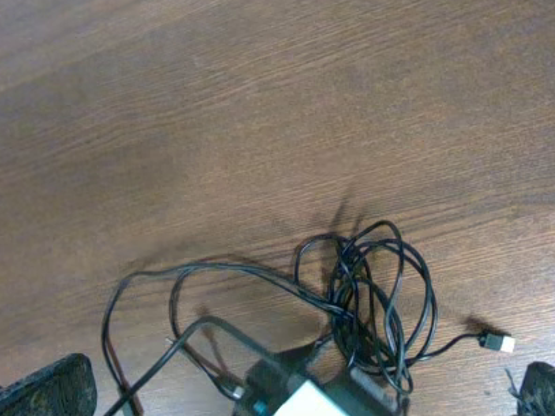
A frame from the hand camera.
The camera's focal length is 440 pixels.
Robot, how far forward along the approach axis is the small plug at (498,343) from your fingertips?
20.3 cm.

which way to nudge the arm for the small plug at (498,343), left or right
Right.

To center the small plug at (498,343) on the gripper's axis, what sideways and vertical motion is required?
14.5 cm right, 16.1 cm down.

